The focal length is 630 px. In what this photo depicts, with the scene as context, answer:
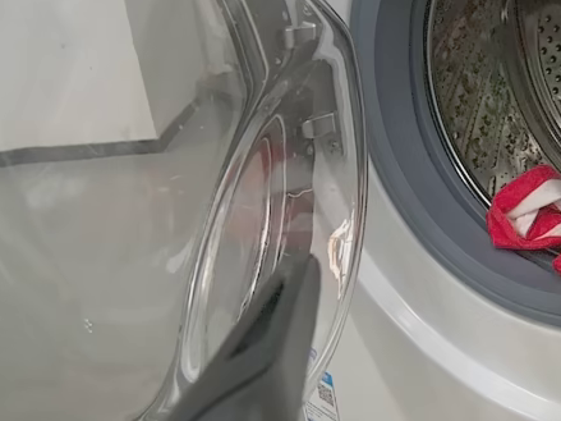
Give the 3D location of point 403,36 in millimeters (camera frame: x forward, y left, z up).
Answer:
(516, -100, 145)

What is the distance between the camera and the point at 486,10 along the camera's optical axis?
0.733m

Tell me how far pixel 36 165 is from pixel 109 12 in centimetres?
7.4

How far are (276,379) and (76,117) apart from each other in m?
0.222

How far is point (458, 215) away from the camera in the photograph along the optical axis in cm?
53.1

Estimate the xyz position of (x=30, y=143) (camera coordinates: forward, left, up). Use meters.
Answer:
(0.271, 0.095, 0.026)

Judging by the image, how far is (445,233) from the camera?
0.509m

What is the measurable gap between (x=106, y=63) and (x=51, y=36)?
0.024m

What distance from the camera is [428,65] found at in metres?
0.556

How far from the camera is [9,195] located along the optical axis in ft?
0.873

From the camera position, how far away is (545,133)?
0.772 m

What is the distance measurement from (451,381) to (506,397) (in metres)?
0.055

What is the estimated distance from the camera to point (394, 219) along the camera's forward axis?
21.53 inches

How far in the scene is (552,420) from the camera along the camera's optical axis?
455mm

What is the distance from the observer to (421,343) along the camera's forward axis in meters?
0.552

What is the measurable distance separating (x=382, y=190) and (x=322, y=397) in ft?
1.019

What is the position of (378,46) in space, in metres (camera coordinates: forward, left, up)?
(0.497, -0.077, 0.130)
